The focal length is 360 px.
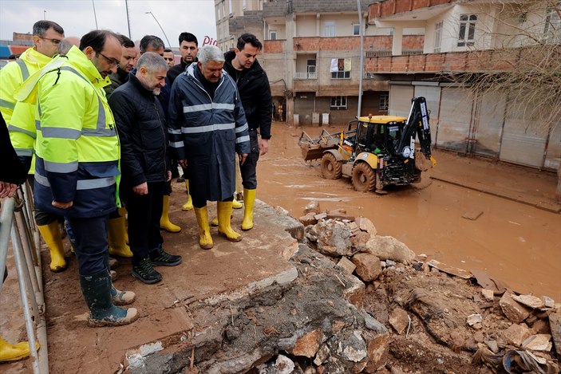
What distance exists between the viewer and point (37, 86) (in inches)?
96.7

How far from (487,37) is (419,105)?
6.94 m

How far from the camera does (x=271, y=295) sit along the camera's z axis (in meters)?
3.21

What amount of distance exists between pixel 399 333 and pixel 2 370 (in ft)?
13.4

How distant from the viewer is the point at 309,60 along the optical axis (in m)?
25.9

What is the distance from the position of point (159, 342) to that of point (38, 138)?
1545mm

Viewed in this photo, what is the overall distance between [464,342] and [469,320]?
40cm

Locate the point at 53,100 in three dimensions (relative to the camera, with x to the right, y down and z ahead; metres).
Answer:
(-1.32, -0.51, 2.12)

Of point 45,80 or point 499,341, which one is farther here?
point 499,341

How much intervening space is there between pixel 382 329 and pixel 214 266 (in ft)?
5.76

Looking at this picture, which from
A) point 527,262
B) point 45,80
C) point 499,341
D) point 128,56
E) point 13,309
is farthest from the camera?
point 527,262

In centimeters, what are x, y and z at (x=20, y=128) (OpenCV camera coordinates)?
(-194, -43, 271)

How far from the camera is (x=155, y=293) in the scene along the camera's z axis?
9.73 feet

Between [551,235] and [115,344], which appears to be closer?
[115,344]

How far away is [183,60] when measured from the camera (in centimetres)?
454

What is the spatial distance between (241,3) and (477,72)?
98.9 feet

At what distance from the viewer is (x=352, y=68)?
2447 centimetres

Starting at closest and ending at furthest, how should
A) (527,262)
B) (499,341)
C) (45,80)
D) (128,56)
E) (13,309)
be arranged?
(45,80) → (13,309) → (128,56) → (499,341) → (527,262)

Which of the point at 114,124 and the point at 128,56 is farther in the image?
the point at 128,56

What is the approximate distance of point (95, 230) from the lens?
7.93ft

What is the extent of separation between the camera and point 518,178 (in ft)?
41.1

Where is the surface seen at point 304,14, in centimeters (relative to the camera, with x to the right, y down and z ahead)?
(169, -1214, 2561)

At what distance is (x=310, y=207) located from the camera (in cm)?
859
